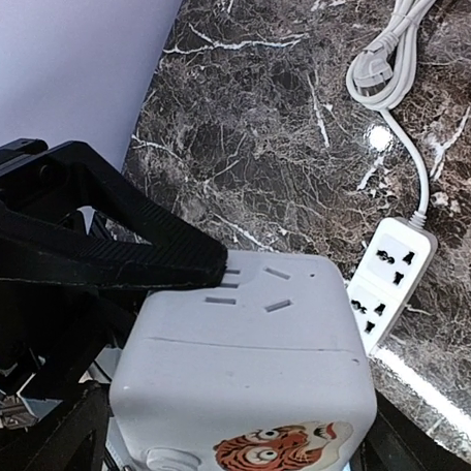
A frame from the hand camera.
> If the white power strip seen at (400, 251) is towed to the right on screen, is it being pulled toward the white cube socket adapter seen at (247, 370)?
no
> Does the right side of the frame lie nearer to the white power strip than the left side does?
yes
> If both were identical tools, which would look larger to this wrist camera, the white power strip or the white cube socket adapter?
the white cube socket adapter
